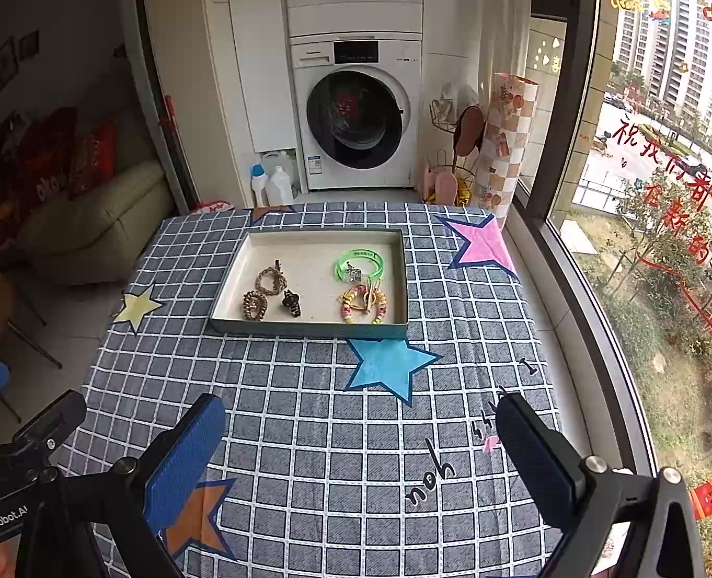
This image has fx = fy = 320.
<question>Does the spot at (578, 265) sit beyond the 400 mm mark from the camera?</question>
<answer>yep</answer>
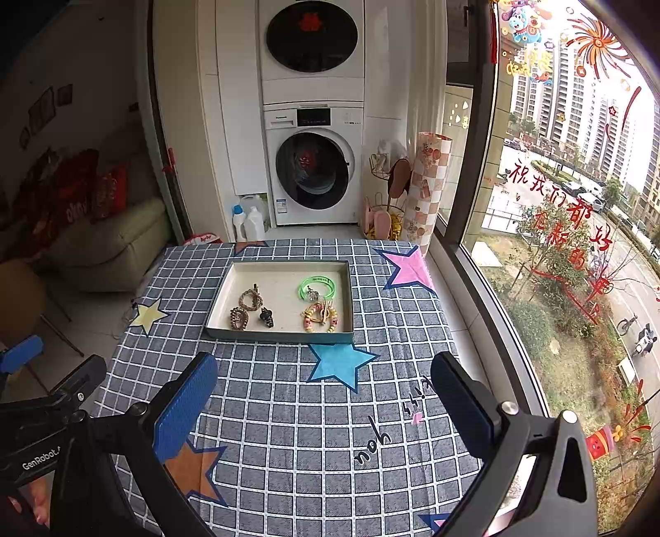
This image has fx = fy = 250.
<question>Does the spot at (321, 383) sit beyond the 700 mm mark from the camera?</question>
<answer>nope</answer>
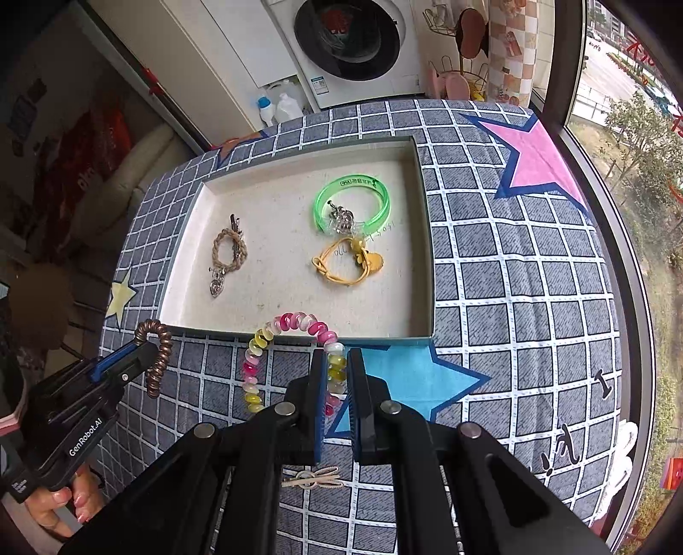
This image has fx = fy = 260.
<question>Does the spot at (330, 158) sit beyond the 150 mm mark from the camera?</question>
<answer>yep</answer>
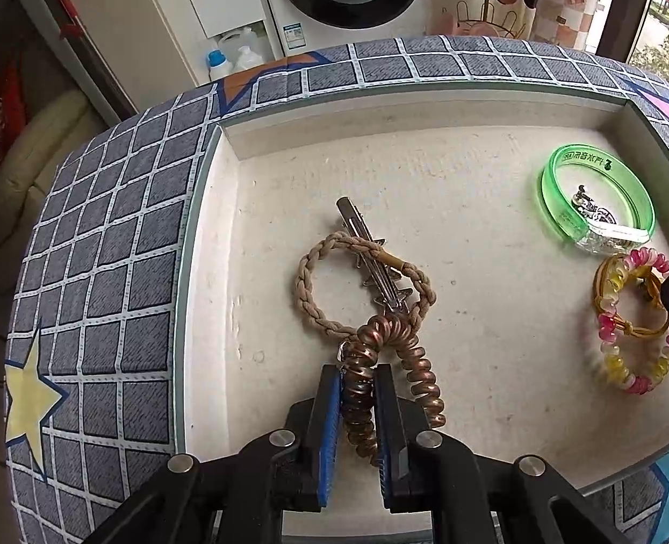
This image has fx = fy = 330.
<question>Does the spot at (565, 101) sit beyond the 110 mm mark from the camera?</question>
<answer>yep</answer>
